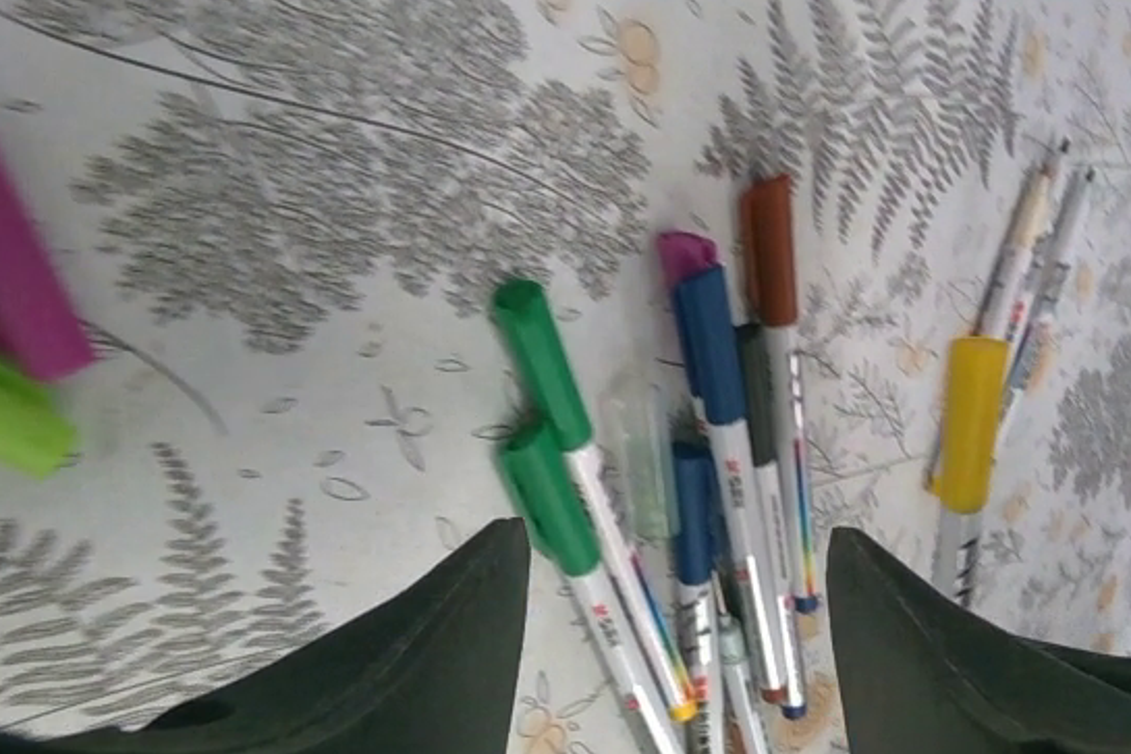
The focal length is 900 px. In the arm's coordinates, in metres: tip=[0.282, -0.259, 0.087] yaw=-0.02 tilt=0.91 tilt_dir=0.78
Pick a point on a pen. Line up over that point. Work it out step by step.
Pen: pixel (534, 474)
Where the gripper would land: (455, 440)
Error right in the picture ~ 0.015 m
Error up in the picture ~ -0.009 m
Picture right, in the arm's axes = (cos(yaw), sin(yaw)) = (cos(-0.02), sin(-0.02)) = (1.000, -0.020)
Picture up, in the arm's axes = (-sin(yaw), cos(yaw)) = (0.020, 1.000)
Move = error right * picture right + error up * picture up = 0.015 * (1.000, -0.020) + (-0.009) * (0.020, 1.000) = (0.015, -0.009) m
Target = tip + move = (0.282, -0.259) + (0.015, -0.009) = (0.297, -0.268) m
Length of the move = sqrt(0.015**2 + (-0.009)**2) = 0.017 m
Lined up before the move (within 0.02 m)? 0.017 < 0.02, so yes
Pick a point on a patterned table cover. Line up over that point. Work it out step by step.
Patterned table cover: pixel (339, 117)
Where the gripper would land: (455, 440)
Error right in the picture ~ -0.020 m
Error up in the picture ~ 0.070 m
Picture right, in the arm's axes = (cos(yaw), sin(yaw)) = (cos(-0.02), sin(-0.02)) = (1.000, -0.020)
Picture up, in the arm's axes = (-sin(yaw), cos(yaw)) = (0.020, 1.000)
Move = error right * picture right + error up * picture up = -0.020 * (1.000, -0.020) + 0.070 * (0.020, 1.000) = (-0.019, 0.070) m
Target = tip + move = (0.282, -0.259) + (-0.019, 0.070) = (0.263, -0.189) m
Length of the move = sqrt((-0.019)**2 + 0.070**2) = 0.073 m
Lined up before the move (within 0.02 m)? 0.073 >= 0.02, so no
